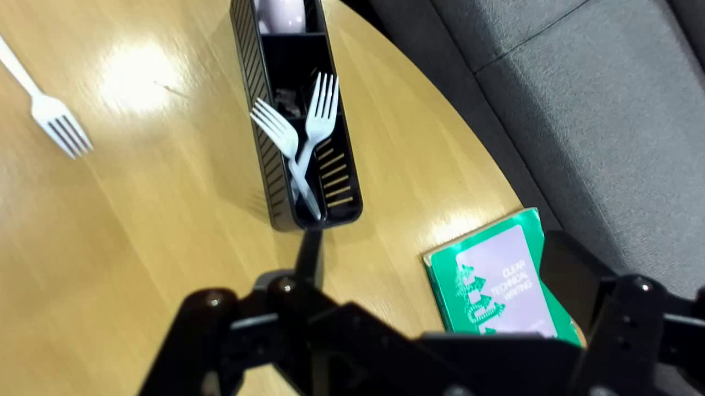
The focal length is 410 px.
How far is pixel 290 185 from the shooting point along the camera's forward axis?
33.7cm

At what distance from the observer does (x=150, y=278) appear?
0.38 metres

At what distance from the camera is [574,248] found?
0.14m

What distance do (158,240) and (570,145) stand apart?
0.73 metres

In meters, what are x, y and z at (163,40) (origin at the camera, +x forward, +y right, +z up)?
(0.412, -0.191, 0.160)

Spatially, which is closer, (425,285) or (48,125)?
(48,125)

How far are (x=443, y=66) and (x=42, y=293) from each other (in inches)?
30.52

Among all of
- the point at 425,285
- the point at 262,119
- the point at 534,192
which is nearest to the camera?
the point at 262,119

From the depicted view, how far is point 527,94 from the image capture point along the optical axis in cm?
75.4

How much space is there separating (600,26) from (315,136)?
0.82 meters

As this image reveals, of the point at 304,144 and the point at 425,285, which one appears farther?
the point at 425,285

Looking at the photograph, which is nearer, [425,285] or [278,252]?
[278,252]

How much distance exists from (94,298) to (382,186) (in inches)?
12.31

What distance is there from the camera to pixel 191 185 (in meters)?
0.40

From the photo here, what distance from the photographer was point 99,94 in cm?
38.1

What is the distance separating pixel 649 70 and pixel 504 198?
64.1 cm

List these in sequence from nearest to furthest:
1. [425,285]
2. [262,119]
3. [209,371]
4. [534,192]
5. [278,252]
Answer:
[209,371] → [262,119] → [278,252] → [425,285] → [534,192]

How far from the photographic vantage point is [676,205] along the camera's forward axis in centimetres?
88.9

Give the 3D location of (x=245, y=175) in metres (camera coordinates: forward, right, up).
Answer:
(0.427, -0.113, 0.024)

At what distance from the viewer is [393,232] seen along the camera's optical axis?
1.612 ft

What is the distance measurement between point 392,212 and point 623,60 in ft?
2.42

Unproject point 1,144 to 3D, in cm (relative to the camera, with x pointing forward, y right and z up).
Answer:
(34.4, -29.4, 4.5)

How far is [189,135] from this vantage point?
0.41 meters
